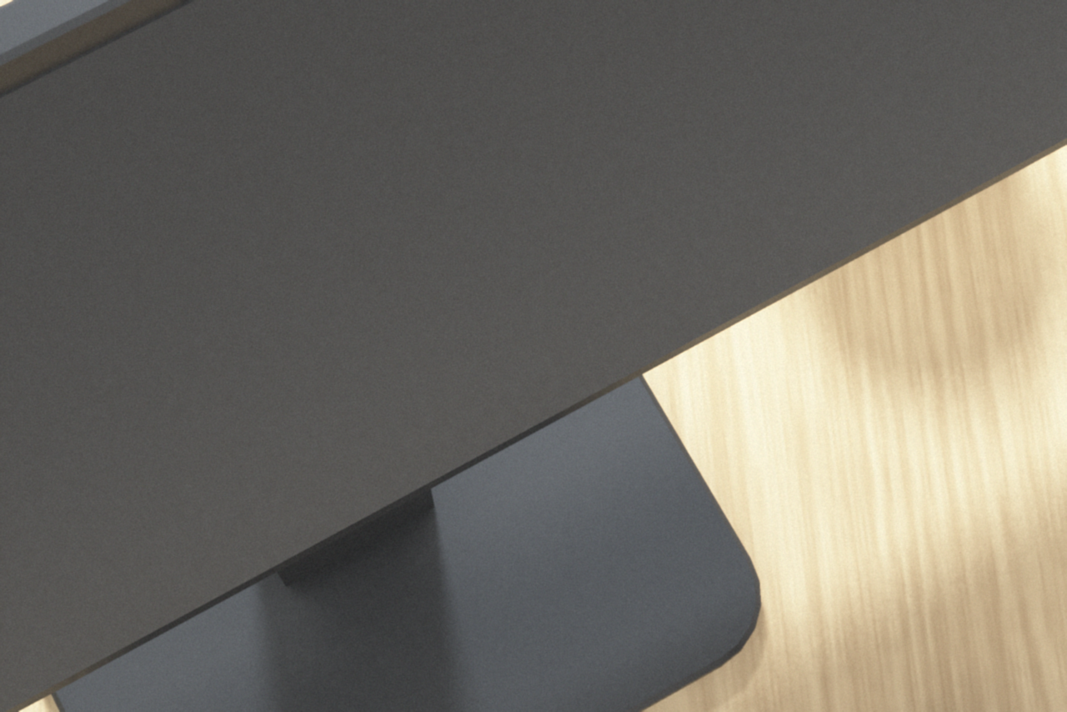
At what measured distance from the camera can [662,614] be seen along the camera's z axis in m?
0.738

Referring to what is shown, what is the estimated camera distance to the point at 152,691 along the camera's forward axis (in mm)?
732

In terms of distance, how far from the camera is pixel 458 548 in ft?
2.442

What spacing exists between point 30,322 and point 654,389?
1.288ft

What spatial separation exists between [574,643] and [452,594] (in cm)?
4.3

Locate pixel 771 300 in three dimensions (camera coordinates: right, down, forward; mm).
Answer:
(72, -17, 687)

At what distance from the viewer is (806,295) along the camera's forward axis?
0.778m

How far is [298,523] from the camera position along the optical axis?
2.060 feet

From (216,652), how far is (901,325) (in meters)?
0.255

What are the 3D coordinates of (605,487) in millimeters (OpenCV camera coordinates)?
(24, 43, 750)

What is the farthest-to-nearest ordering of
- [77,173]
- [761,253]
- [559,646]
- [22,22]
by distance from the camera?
[559,646]
[761,253]
[77,173]
[22,22]

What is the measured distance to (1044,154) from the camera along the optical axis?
70.1cm

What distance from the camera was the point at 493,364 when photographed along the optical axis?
23.02 inches

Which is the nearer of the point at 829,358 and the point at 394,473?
the point at 394,473

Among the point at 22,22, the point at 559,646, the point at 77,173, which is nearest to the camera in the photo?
the point at 22,22

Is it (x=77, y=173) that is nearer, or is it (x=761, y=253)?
(x=77, y=173)

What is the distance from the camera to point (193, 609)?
655 mm

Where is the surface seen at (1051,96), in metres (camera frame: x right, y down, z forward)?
(0.145, -0.073, 0.637)

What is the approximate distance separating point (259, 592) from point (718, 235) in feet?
0.766

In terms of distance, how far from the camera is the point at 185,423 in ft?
1.626

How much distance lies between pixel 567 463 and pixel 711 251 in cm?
17.2

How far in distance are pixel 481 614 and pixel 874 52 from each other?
0.287 m

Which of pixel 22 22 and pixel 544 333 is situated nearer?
pixel 22 22
